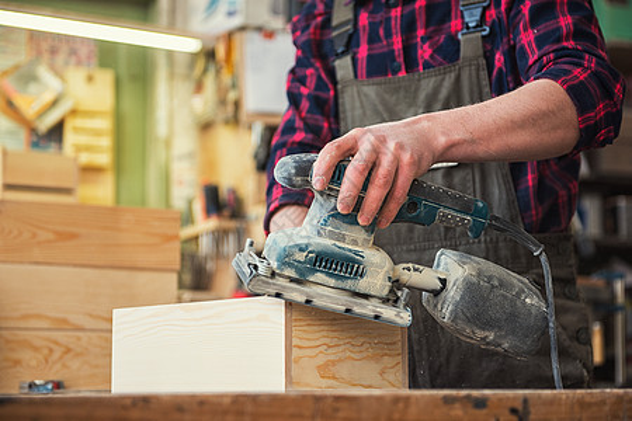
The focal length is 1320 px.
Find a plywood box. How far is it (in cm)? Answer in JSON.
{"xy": [253, 348], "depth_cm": 159.2}
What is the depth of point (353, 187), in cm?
153.3
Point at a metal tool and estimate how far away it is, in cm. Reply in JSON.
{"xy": [382, 284], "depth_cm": 158.0}
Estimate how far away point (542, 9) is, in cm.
186.6
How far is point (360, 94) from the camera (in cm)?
208.0
